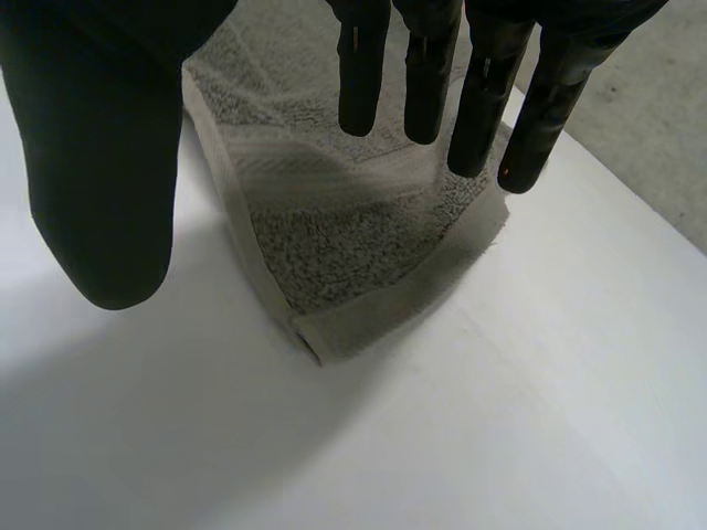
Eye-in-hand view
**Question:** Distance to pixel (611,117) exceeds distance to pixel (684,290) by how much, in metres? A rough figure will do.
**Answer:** 0.20

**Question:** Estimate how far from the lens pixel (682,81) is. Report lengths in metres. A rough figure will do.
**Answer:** 0.55

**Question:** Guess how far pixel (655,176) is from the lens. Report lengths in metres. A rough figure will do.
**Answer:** 0.59

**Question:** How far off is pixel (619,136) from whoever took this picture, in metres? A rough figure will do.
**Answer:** 0.60

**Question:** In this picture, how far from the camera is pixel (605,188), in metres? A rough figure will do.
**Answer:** 0.53

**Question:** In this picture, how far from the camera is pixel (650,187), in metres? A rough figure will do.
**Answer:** 0.60

